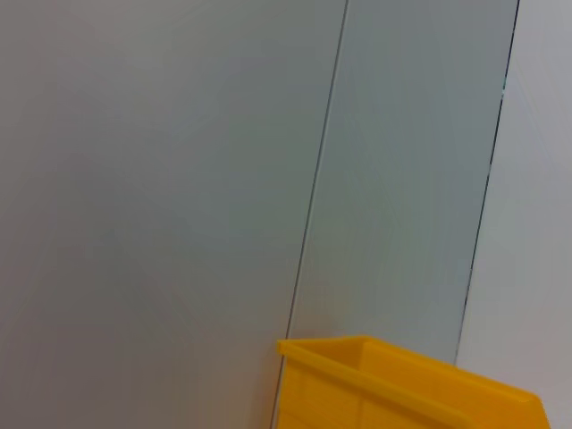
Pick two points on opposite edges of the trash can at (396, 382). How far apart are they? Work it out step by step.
True span ≈ 19.4 cm
Opposite edges: (281, 382), (499, 382)
Span in pixels = 499 − 281 = 218 px
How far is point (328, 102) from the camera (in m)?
0.535
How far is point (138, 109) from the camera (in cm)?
38.5
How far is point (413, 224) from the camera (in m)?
0.682
